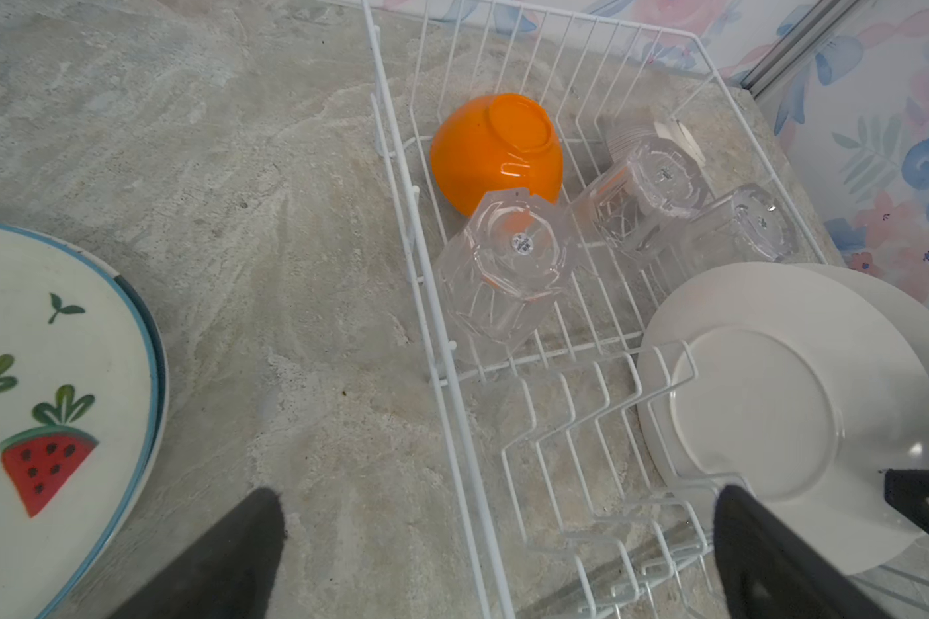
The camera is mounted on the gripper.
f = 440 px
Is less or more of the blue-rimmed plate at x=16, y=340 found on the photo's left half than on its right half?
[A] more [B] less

A

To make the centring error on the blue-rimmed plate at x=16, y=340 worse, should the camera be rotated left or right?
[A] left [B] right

B

